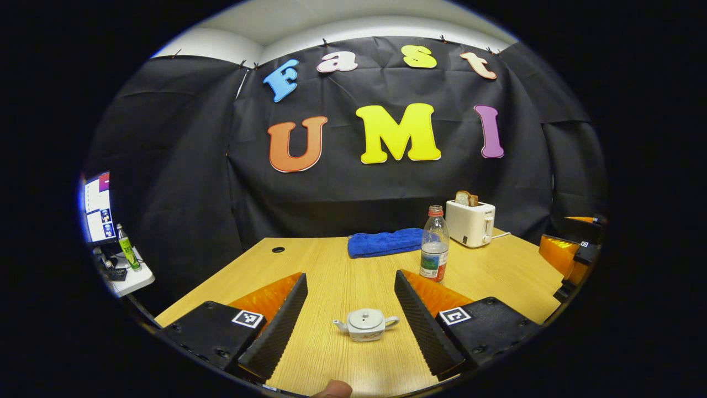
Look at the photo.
Find which of the red cap located at column 436, row 211 and pixel column 501, row 208 lies farther from the camera.
pixel column 501, row 208
What's the straight distance from pixel column 450, row 189 over to the folded blue towel located at column 385, row 241? Use m.
0.383
How far into the scene is the small white ceramic teapot located at column 367, row 324, counting from the camera? Use m.
0.194
please estimate depth for the folded blue towel located at column 385, row 241
Use m.
0.621
Is pixel column 486, row 209 nearer the camera than pixel column 264, row 311, or is it the reverse?
pixel column 264, row 311
Estimate how far from the lens pixel column 262, row 79 is. Use m.
0.708
Check whether the distance from the camera to pixel column 242, row 146 is below 1 meter. (yes/no)
Yes.
